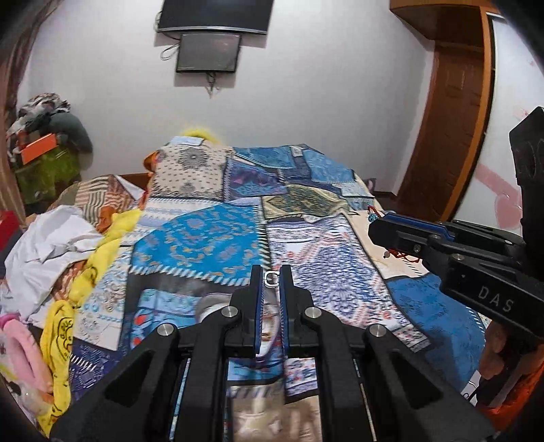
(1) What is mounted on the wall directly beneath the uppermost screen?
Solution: A smaller dark screen.
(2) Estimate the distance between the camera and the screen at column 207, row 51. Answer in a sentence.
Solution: From where the picture was taken, the screen at column 207, row 51 is about 942 millimeters away.
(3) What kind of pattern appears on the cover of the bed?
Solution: The cover has a patchwork pattern of blue, white and beige printed panels.
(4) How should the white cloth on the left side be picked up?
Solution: Pinch a raised fold and lift gently.
